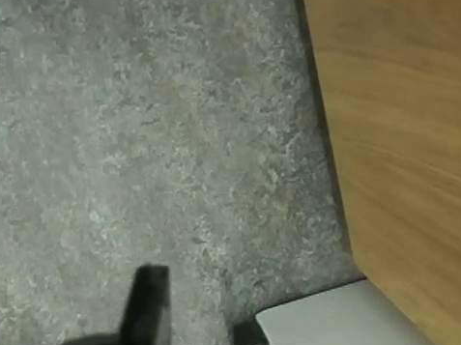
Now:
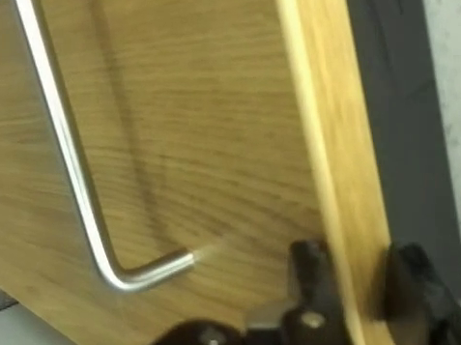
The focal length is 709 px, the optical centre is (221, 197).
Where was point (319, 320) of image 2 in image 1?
on the gripper
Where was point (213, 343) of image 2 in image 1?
on the gripper
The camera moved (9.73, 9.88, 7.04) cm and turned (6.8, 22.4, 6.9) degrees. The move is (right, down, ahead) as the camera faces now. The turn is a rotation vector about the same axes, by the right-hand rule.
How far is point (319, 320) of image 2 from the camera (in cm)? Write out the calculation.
In image 1: it moves with the camera, so can't triangulate
Depth by eye ≈ 12.7 cm
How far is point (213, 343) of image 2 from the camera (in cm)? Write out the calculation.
In image 1: it moves with the camera, so can't triangulate
Depth by eye ≈ 11.8 cm
